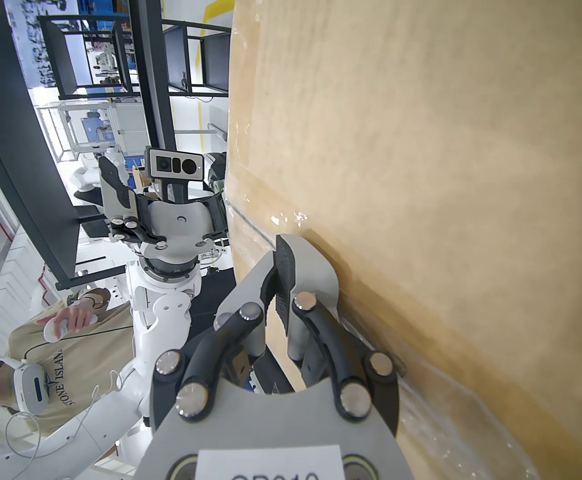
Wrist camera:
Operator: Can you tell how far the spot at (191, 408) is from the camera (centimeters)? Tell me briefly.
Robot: 5.2cm or so.
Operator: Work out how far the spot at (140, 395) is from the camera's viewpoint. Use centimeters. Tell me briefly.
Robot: Roughly 40.0cm from the viewpoint.
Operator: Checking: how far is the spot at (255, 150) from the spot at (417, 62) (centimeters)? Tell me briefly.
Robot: Roughly 9.7cm in a straight line.
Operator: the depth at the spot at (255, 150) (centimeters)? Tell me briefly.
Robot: Depth: 13.8cm.
